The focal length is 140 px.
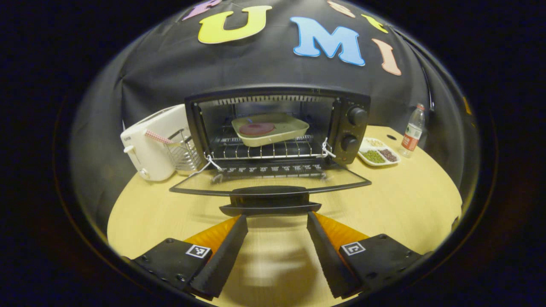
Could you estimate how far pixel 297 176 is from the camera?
0.290 m

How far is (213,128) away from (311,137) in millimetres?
247

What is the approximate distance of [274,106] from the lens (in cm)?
46.5

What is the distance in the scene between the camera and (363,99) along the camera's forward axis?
195mm

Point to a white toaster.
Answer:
[149,143]

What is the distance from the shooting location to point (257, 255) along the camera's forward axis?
0.148 m

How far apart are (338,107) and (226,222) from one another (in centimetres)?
26.3

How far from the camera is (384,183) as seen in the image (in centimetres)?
25.1

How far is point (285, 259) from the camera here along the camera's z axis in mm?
142

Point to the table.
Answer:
(405, 200)

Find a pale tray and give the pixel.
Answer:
(271, 128)

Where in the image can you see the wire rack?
(264, 150)

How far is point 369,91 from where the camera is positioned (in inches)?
18.76

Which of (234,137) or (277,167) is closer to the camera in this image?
(277,167)

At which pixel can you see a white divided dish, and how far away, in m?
[379,153], 0.330 m

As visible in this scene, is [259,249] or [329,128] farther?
[329,128]

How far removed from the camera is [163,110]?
325mm

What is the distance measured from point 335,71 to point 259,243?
0.688 meters

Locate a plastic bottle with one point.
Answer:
[411, 130]

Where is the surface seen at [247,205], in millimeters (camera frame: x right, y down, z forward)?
(-29, 63, 141)

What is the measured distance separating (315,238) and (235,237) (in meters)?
0.073

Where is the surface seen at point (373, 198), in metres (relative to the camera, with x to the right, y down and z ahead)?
(0.214, 0.103, 0.221)
